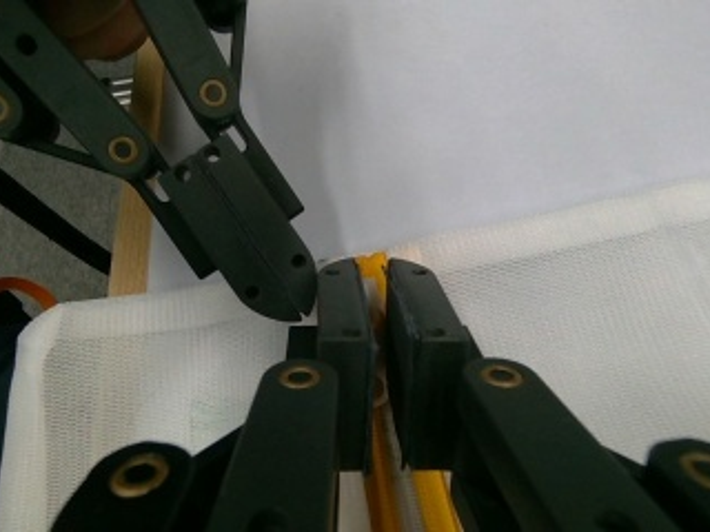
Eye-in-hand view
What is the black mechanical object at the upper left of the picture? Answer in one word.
Gripper
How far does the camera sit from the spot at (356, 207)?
0.133 m
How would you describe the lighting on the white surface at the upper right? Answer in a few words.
Soft and slightly dim
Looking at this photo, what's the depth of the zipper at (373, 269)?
0.107 m
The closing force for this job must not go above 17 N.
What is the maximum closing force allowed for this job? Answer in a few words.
17 N
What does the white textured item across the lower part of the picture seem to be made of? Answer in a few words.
Woven mesh fabric
